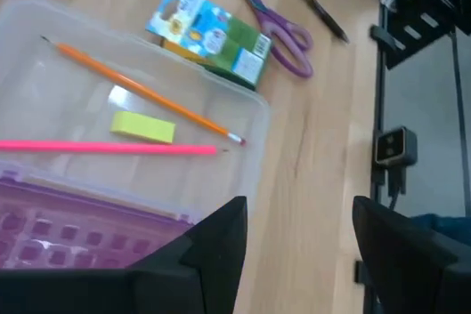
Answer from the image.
Operator: Which direction, right or left, would a camera pan that heads toward the orange pencil at (66,50)?
(A) left
(B) right
Robot: (A)
Operator: If this camera image were flipped horizontally twice, which side of the yellow eraser at (133,124) would the pink pencil at (33,147) be on: right or left?
(A) right
(B) left
Robot: (B)
Operator: If this photo were placed immediately to the right of another photo, would the orange pencil at (66,50) be closer to the join than to this photo's outer edge?
(A) yes
(B) no
Robot: (A)
Operator: If a scanner swept across the photo starting from its right edge, which would it reach first, the pink pencil at (33,147) or the yellow eraser at (133,124)?
(A) the pink pencil
(B) the yellow eraser
Robot: (B)
